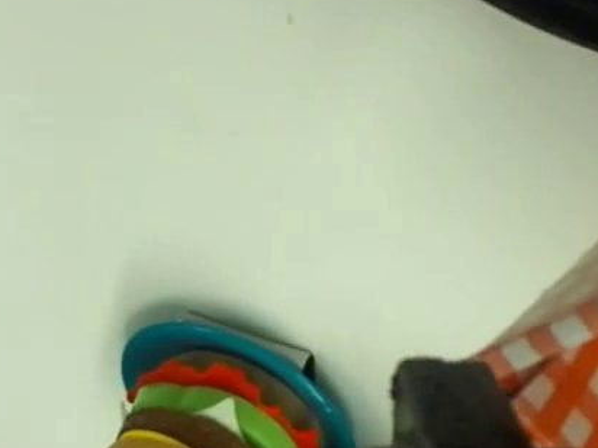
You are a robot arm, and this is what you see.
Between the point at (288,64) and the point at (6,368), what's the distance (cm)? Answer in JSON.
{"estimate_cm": 23.6}

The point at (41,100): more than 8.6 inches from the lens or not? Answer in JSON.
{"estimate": true}

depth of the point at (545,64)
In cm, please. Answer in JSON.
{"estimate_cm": 25.7}

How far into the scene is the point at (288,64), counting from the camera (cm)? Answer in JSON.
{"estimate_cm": 28.9}

